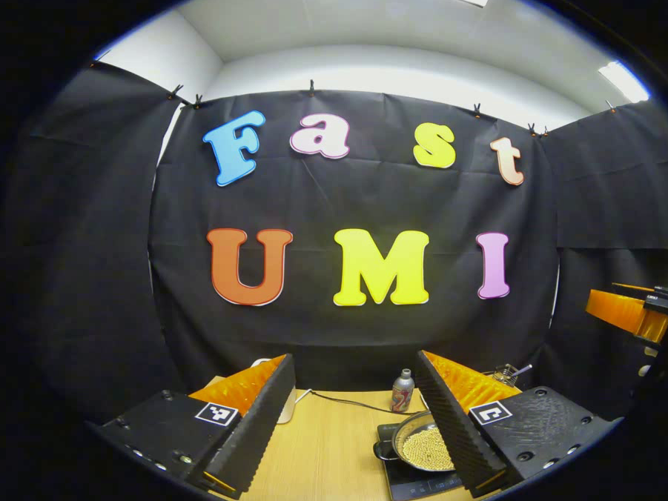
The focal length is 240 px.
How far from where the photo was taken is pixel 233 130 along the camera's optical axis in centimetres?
73.0

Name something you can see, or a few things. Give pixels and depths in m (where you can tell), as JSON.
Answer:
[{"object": "utensil holder", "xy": [505, 374]}, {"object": "bottle", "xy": [400, 392], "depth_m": 0.512}, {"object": "pot", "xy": [423, 448]}]

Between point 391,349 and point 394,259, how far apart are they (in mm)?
340

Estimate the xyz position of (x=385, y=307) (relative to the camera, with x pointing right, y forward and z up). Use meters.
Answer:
(0.160, 0.708, -0.202)

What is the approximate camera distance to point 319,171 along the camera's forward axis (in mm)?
728

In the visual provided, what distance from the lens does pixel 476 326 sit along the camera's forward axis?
2.318ft

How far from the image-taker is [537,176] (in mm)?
691

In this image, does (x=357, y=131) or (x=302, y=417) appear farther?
(x=357, y=131)

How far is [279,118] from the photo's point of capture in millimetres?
737

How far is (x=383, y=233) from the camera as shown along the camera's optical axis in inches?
28.79

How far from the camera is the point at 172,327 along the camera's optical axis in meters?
0.69

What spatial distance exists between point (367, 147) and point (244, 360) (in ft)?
3.07

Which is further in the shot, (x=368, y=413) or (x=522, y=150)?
(x=522, y=150)

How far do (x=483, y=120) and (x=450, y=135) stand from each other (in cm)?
25.3

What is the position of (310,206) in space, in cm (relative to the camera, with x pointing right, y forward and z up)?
(-7.6, 72.6, 15.6)

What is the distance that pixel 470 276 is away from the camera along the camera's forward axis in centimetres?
71.1

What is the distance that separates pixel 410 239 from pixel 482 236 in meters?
0.27
